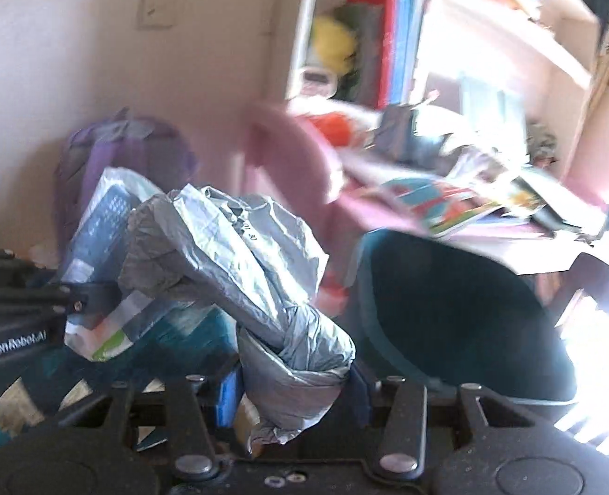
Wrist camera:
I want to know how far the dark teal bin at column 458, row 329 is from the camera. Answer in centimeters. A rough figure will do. ~42 cm
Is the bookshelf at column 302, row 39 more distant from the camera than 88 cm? No
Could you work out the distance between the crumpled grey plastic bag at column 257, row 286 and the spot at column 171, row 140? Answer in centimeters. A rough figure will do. ~72 cm
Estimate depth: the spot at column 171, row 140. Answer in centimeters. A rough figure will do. ~73 cm
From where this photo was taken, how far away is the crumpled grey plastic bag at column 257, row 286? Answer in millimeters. ~118 mm
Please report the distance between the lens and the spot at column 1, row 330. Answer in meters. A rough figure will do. ~0.10 m
